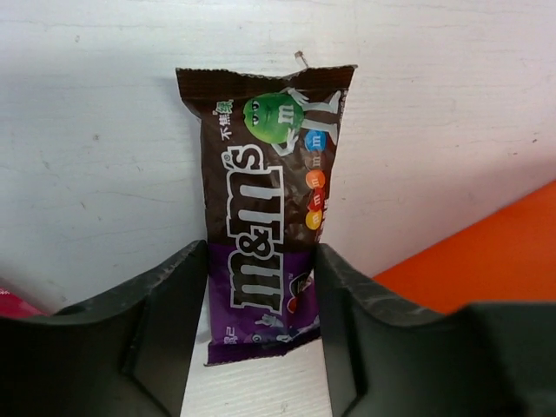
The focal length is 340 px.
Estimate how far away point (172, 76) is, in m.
0.132
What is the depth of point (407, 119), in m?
0.167
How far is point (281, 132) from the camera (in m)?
0.120
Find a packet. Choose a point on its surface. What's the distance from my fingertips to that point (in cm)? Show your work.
Where the fingertips would meet: at (259, 250), depth ≈ 14.9 cm
Packet: at (271, 128), depth ≈ 11.9 cm
Forward = object depth - fingertip depth = 11.9 - 14.9 = -3.0 cm
Right of the fingertips ≈ 0.5 cm
Down from the fingertips ≈ -4.6 cm
Distance = sqrt(forward^2 + right^2 + down^2) = sqrt((-3.0)^2 + 0.5^2 + (-4.6)^2) = 5.5 cm
